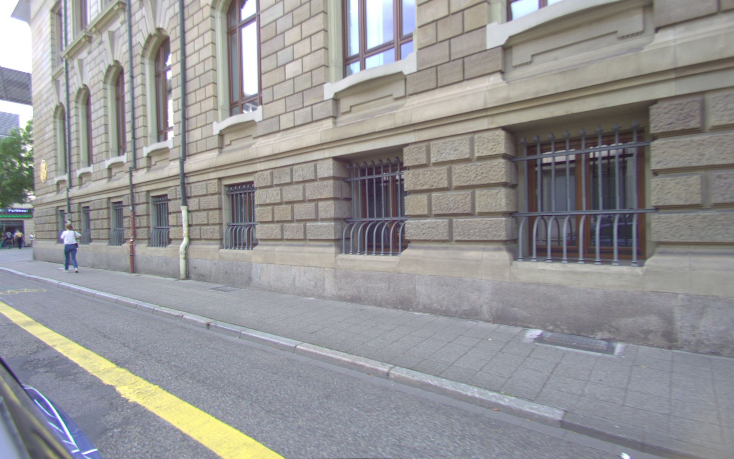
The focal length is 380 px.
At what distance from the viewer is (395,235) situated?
7.29m

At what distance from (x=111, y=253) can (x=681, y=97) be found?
54.2 ft

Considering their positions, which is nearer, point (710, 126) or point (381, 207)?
point (710, 126)

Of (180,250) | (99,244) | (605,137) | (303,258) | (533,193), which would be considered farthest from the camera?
(99,244)

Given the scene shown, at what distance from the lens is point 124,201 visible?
44.8 feet

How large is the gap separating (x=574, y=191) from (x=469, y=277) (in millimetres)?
1902

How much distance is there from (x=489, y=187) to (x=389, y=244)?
2491 mm

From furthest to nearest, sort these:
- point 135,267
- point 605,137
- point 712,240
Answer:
point 135,267 > point 605,137 > point 712,240

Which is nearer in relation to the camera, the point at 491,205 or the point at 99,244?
the point at 491,205

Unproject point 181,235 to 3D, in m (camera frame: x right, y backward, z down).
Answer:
(-5.26, -11.12, 0.20)

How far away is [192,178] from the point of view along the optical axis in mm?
10613

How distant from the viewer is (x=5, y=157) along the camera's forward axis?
128ft

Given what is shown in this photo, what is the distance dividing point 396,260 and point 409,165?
1.85 m

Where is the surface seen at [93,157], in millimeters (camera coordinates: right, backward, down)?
(-11372, -16205, -2905)

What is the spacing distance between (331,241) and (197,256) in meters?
4.94

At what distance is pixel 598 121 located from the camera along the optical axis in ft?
16.4

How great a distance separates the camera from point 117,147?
1510 centimetres

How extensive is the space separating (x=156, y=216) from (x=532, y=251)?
11.6 m

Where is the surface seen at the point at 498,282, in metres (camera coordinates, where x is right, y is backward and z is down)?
(1.88, -5.23, 0.73)

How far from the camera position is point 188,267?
35.1ft

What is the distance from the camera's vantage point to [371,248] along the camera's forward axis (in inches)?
304

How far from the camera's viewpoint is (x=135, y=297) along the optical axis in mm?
8880

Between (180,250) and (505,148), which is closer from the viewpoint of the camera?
(505,148)
